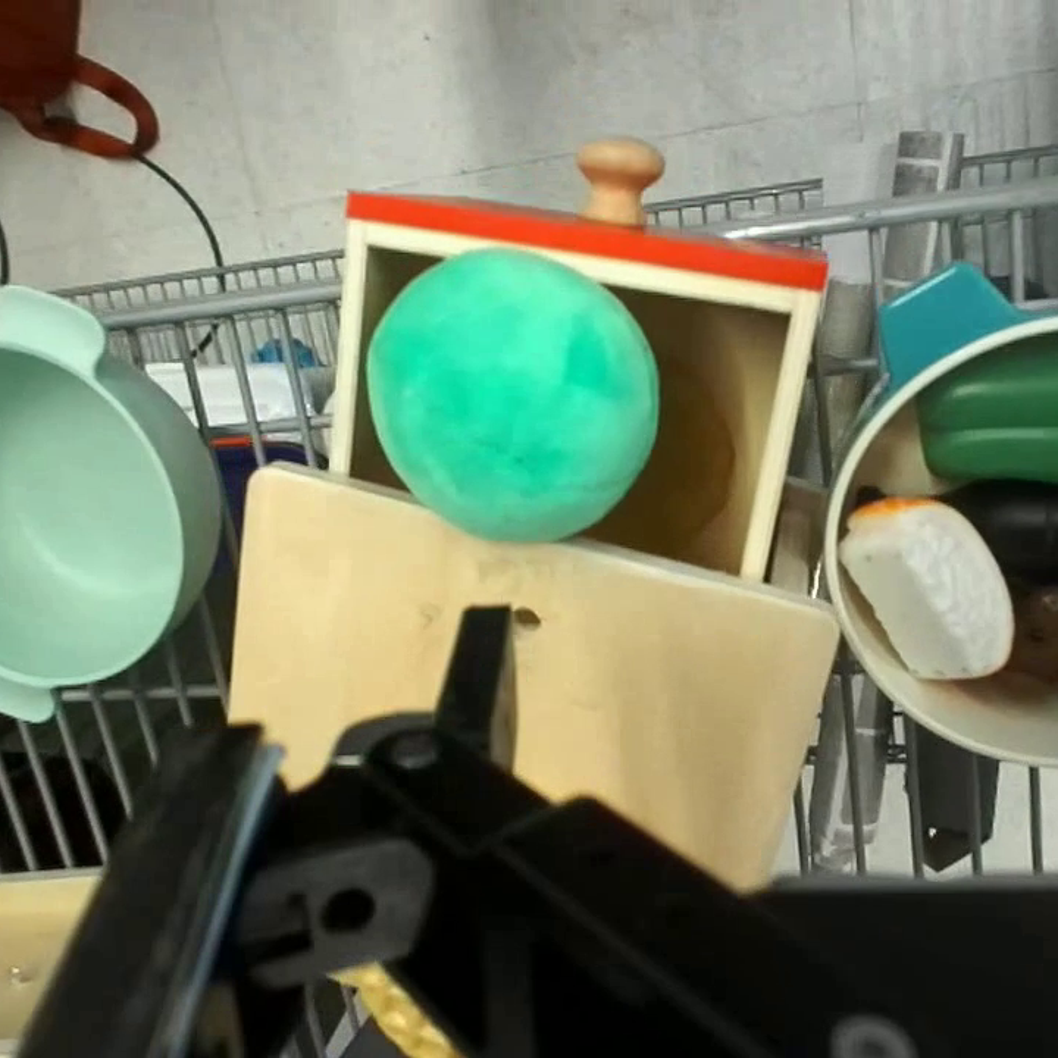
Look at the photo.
Turn the photo upside down with a half-turn. Is the round pale green vessel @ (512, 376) then to the right or left of the green pepper @ (1027, 416)?
Answer: right
Would the centre of the photo get closer to the green pepper @ (1027, 416) if the green pepper @ (1027, 416) were nudged slightly leftward?
Answer: yes
